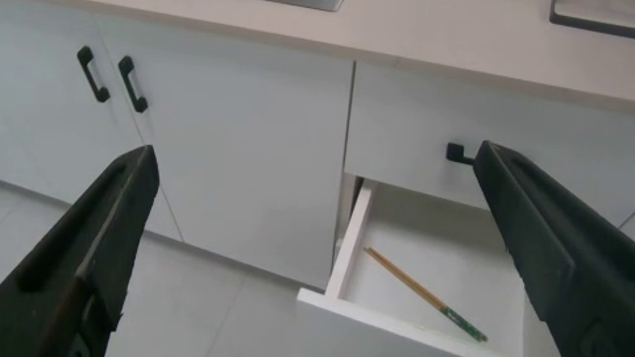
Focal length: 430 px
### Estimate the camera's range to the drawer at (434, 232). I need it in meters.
Looks like 0.821 m.

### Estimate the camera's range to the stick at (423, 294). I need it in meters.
Looks like 0.743 m.

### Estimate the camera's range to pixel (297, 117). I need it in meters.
Looks like 0.619 m.

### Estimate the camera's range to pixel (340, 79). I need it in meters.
Looks like 0.547 m.

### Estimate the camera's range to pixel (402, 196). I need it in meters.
Looks like 0.864 m.

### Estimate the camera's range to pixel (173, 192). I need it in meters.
Looks like 0.887 m.

